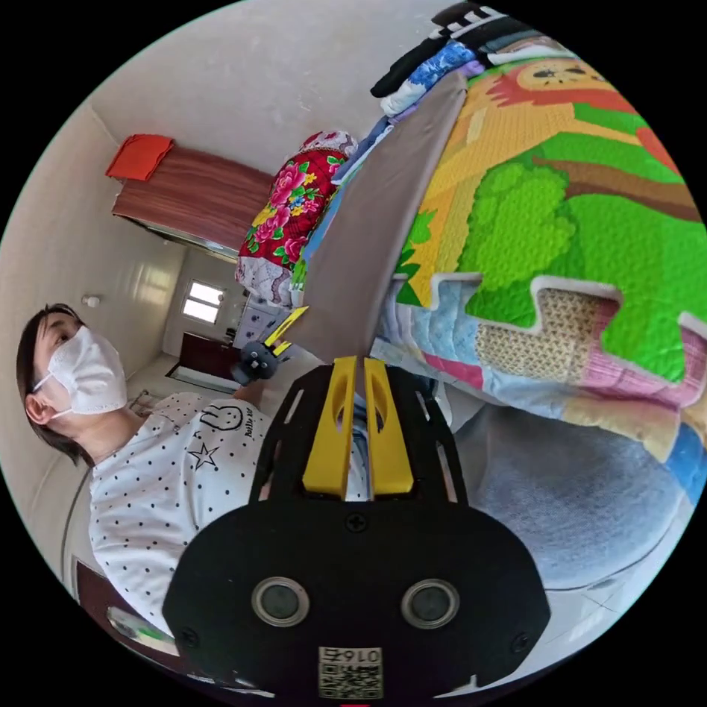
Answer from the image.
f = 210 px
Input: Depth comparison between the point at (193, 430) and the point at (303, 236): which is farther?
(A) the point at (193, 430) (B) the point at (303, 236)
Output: (B) the point at (303, 236)
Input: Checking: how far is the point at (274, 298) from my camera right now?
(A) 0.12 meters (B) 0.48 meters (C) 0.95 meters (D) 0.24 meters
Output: (C) 0.95 meters
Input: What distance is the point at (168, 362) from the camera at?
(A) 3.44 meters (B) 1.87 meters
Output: (A) 3.44 meters
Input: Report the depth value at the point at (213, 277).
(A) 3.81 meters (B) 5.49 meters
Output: (A) 3.81 meters
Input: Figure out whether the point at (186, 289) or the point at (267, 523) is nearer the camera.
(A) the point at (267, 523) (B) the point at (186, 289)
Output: (A) the point at (267, 523)
